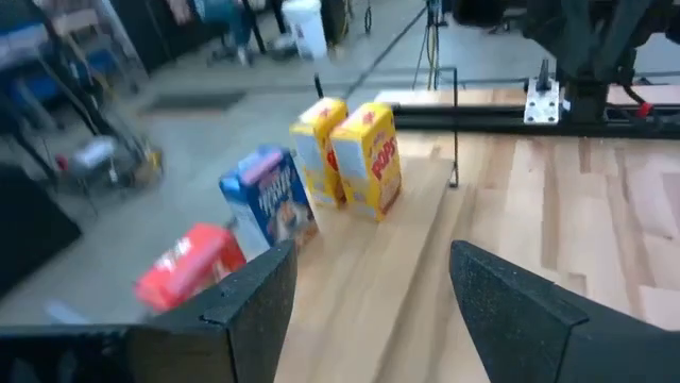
In a straight line, how far is the yellow box located at x=364, y=137 from the fingertips? 10.3 in away.
Forward distance along the gripper's axis, fingertips to the blue cereal box located at x=262, y=189? Roughly 9.1 in.
To center the red box located at x=204, y=256 on the gripper's axis, what sideways and vertical motion is required? Shift it 4.6 in to the left and 3.1 in down.
Lateral offset, tool tip to the blue cereal box located at x=262, y=189? Roughly 3.6 in to the left.
If the end effector travels 8 in straight along where it's pointed, does it stop short of the red box located at x=204, y=256? Yes or no? no
